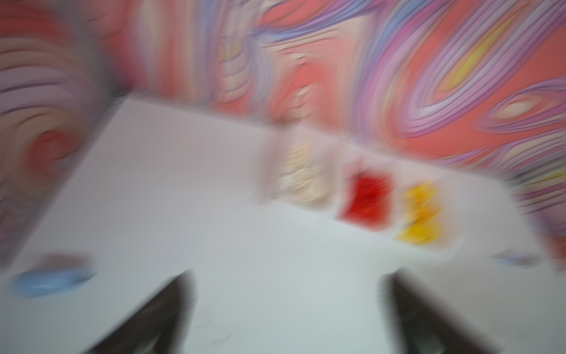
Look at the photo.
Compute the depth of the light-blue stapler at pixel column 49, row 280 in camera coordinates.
0.248m.

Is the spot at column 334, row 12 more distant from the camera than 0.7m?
No.

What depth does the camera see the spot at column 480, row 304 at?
0.398m.

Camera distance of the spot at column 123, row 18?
0.371m.

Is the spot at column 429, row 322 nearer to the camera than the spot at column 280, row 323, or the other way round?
The spot at column 429, row 322.

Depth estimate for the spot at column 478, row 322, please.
0.379m.

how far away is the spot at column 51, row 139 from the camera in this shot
0.357m.

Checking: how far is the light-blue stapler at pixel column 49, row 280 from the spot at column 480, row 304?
0.717m.

